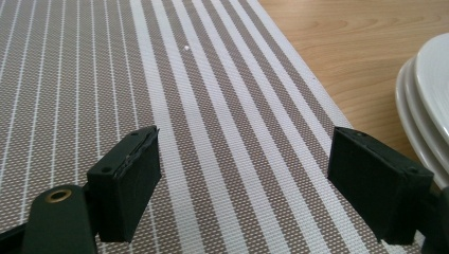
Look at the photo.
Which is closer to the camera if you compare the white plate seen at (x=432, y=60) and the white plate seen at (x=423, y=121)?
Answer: the white plate seen at (x=423, y=121)
